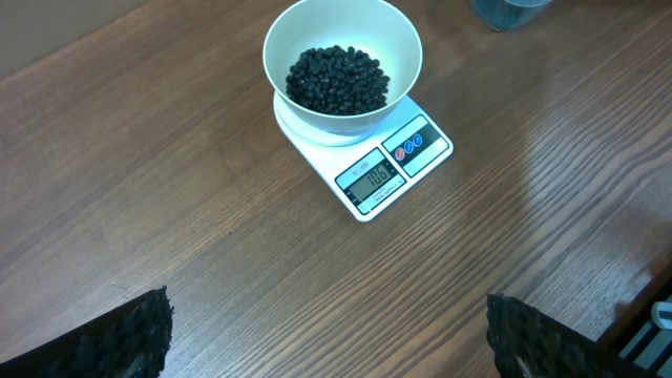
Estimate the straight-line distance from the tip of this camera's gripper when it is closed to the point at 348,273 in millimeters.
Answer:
291

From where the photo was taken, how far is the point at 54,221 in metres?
0.40

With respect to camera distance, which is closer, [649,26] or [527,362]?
[527,362]

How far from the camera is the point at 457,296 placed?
14.66 inches

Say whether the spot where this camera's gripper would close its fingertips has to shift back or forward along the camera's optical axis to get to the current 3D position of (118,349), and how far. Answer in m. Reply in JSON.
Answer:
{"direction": "back", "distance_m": 0.021}

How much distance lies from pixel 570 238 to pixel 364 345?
0.880 ft

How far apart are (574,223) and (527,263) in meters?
0.08

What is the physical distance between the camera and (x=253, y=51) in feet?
1.58

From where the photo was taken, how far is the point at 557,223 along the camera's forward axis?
0.40 meters

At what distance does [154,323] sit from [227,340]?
1.000 feet

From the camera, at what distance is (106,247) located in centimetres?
39.0

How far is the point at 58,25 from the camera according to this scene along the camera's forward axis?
496 mm

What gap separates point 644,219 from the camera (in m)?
0.40

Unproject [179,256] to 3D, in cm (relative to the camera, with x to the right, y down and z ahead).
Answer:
(-18.0, 7.6, 38.6)

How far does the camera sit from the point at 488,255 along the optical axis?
0.39 meters

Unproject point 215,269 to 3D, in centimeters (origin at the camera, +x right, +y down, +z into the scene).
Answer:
(-13.6, 8.9, 38.1)

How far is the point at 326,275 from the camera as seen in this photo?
14.93 inches

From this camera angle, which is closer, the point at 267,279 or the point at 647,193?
the point at 267,279

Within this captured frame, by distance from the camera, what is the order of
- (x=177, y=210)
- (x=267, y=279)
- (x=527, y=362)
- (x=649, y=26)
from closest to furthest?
1. (x=527, y=362)
2. (x=267, y=279)
3. (x=177, y=210)
4. (x=649, y=26)

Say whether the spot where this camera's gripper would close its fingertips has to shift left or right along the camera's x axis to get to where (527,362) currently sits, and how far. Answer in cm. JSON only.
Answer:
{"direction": "right", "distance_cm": 4.7}

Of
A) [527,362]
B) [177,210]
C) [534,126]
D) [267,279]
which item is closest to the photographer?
[527,362]

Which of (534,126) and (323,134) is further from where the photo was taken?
(534,126)

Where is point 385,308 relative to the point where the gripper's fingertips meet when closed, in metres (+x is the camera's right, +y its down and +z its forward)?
(0.054, 0.094, 0.273)

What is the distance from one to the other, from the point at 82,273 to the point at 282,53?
33.7 centimetres

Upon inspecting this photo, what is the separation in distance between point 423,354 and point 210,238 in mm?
266

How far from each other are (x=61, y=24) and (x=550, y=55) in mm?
713

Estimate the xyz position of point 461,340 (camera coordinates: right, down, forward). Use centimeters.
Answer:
(13.2, 15.9, 35.8)
